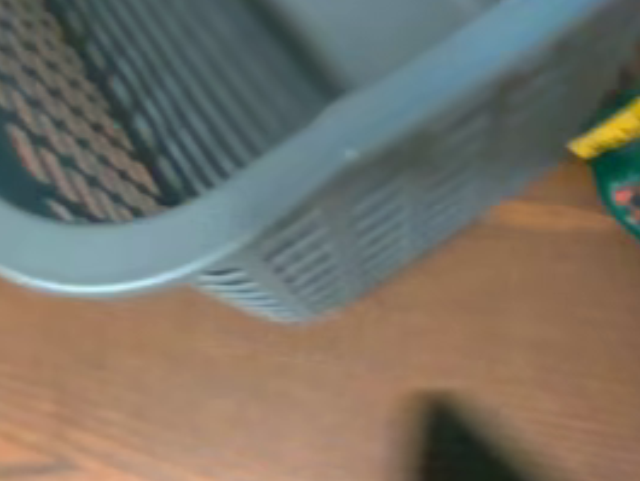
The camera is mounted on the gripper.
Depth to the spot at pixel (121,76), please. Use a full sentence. From the viewpoint of this photo, the spot at pixel (121,76) is 500 millimeters away.
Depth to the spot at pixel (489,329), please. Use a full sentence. From the viewpoint of this photo, the spot at pixel (489,329) is 453 millimeters away.
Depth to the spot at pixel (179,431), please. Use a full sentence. From the viewpoint of this photo, the spot at pixel (179,431) is 457 millimeters away.
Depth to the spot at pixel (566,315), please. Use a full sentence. From the viewpoint of this photo, the spot at pixel (566,315) is 450 millimeters away.
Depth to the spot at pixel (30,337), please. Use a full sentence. From the viewpoint of this photo, the spot at pixel (30,337) is 489 millimeters away.
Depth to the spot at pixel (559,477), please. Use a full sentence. From the viewpoint of this photo, the spot at pixel (559,477) is 425 millimeters away.
